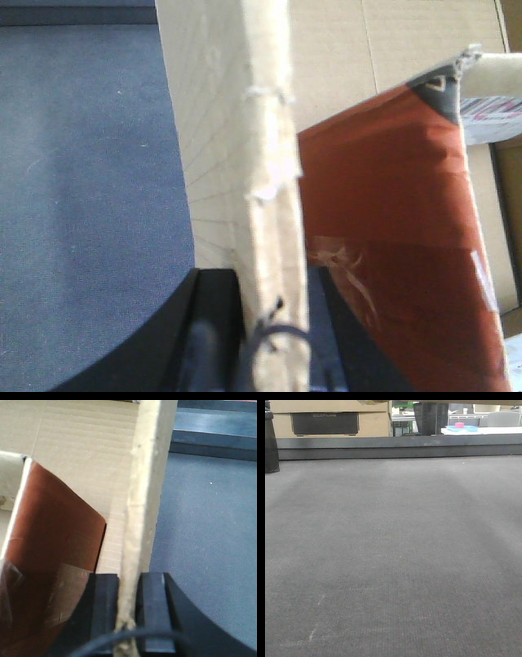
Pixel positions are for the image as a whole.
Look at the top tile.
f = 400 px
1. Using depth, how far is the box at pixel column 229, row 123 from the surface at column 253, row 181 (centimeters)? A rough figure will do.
about 2 cm
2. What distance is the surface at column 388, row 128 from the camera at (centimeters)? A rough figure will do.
about 14 cm
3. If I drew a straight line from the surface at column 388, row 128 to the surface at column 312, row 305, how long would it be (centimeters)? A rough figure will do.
about 8 cm
